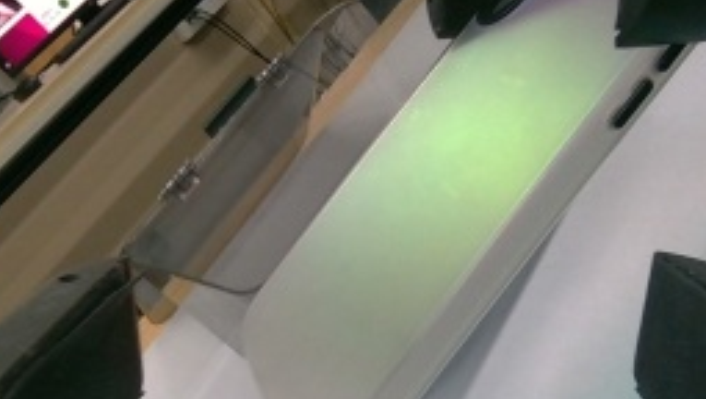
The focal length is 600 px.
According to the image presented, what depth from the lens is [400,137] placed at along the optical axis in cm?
17.9

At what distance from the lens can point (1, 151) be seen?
1229 mm

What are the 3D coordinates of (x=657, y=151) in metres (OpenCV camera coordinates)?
(0.145, -0.023, 0.296)

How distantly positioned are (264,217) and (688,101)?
0.26 metres

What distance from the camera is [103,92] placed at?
1.10 m

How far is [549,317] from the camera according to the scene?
0.26 m

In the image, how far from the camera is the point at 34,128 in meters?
1.24

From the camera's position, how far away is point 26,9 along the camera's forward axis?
1.59 m

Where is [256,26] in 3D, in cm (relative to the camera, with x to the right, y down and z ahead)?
(-26.4, -46.4, 165.3)

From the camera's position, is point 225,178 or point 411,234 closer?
point 411,234

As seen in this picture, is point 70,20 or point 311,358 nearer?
point 311,358

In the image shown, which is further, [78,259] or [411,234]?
[78,259]

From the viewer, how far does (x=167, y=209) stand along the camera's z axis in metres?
0.36

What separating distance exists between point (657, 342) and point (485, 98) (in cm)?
7.6

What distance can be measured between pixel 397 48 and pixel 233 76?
1.27 metres

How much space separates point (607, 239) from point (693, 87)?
100mm

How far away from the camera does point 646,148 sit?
0.986ft
